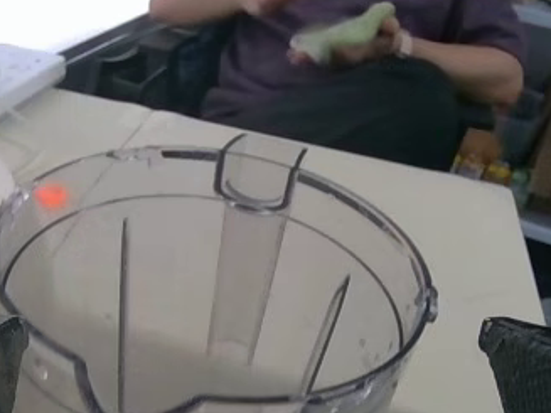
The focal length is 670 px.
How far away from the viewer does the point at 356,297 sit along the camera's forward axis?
229 millimetres

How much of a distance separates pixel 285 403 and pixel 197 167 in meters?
0.125

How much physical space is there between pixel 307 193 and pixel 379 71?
768 millimetres

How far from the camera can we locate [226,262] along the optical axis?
0.261m

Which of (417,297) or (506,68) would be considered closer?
(417,297)

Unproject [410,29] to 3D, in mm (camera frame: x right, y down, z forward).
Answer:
(202, -269, 1097)

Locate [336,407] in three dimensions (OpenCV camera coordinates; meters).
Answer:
(0.014, 0.047, 0.153)

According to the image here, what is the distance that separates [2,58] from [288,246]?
58.1cm

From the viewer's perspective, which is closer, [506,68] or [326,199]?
[326,199]

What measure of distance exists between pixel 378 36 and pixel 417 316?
839 millimetres

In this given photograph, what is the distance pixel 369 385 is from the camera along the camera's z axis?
156 millimetres

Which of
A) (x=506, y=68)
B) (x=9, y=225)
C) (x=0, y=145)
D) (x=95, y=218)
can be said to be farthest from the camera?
(x=506, y=68)

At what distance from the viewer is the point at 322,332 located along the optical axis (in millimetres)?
244

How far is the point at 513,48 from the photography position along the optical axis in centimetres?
108.8

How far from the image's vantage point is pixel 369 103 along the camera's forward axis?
38.25 inches

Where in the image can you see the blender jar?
(211, 388)

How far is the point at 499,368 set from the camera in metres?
0.097

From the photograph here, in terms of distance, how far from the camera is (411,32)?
1098 mm
